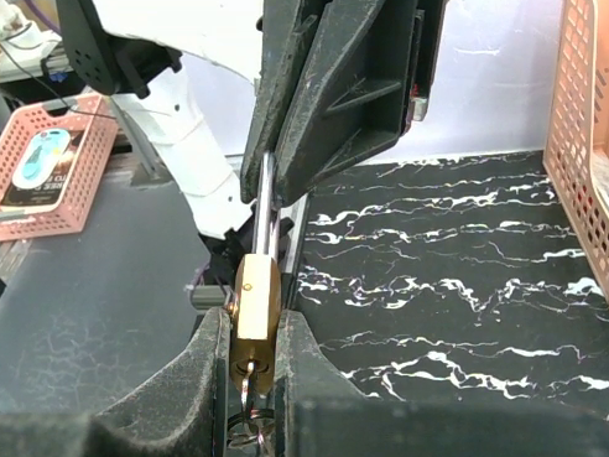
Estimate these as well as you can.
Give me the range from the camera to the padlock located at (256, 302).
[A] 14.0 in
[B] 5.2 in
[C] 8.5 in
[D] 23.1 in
B
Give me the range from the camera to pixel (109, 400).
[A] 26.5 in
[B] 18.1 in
A
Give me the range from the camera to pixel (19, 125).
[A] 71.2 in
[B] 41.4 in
B
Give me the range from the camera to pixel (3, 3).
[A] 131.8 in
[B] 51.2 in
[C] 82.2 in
B
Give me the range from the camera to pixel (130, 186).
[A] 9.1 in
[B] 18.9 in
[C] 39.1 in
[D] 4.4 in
C
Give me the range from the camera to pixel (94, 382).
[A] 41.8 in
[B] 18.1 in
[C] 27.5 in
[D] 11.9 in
C
